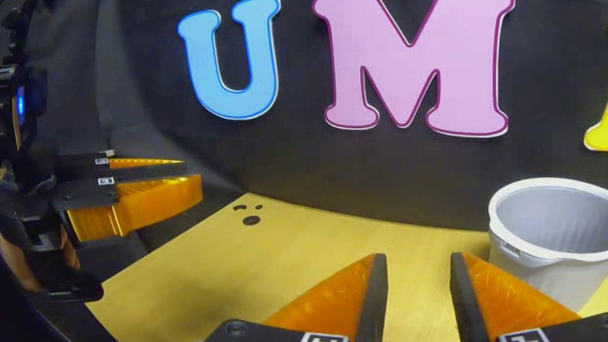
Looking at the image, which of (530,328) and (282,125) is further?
(282,125)

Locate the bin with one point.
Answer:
[564, 237]

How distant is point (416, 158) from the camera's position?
0.524m

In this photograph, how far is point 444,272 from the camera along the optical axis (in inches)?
20.10

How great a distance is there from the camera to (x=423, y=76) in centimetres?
42.4

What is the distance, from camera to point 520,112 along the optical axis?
0.374 meters

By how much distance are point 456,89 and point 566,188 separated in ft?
0.837

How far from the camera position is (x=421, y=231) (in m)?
0.636

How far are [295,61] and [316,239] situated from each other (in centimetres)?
43.4

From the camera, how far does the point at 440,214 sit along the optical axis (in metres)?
0.575

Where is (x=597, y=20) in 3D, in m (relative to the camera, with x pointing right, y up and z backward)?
(0.401, 0.242, -0.221)

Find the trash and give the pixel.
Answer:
(252, 220)

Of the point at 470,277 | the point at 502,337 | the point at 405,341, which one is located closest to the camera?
the point at 502,337

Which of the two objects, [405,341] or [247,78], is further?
[247,78]

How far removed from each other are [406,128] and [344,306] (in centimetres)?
44.8

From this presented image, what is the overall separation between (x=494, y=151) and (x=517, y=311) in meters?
0.447

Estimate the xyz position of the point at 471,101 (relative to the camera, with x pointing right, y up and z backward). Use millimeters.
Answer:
(260, 123, -406)

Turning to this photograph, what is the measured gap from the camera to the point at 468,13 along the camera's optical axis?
0.331 m

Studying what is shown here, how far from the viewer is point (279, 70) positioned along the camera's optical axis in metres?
0.561
